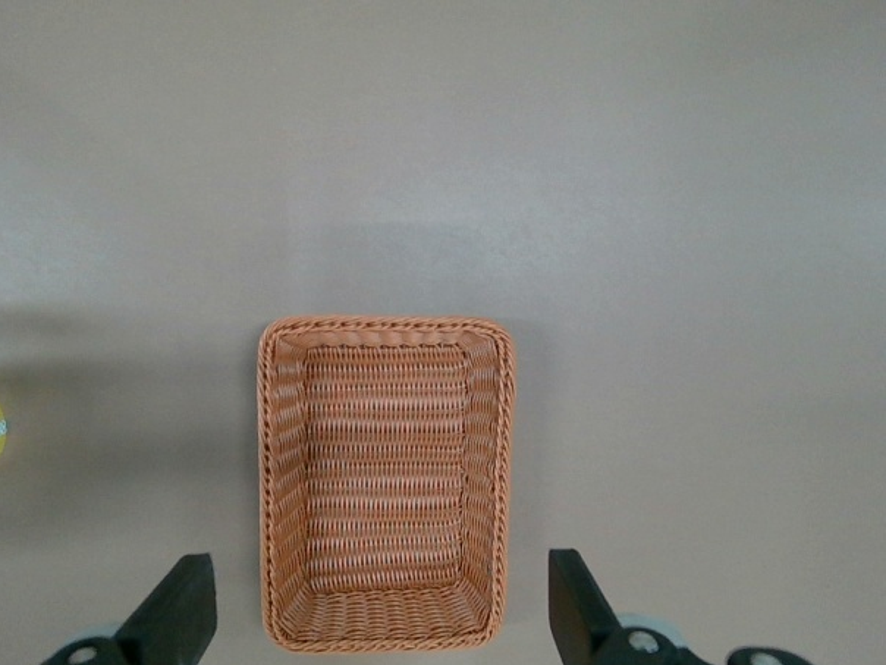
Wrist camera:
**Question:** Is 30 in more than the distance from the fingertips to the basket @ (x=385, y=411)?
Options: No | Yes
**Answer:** Yes

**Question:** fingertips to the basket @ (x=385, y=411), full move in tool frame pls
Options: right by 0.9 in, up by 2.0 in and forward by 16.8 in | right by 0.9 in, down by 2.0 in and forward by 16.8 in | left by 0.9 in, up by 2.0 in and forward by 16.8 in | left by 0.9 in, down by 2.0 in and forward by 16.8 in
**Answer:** left by 0.9 in, down by 2.0 in and forward by 16.8 in

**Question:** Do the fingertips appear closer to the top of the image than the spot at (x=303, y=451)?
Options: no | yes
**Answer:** no

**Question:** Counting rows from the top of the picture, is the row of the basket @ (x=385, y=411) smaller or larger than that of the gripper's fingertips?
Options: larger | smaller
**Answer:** smaller

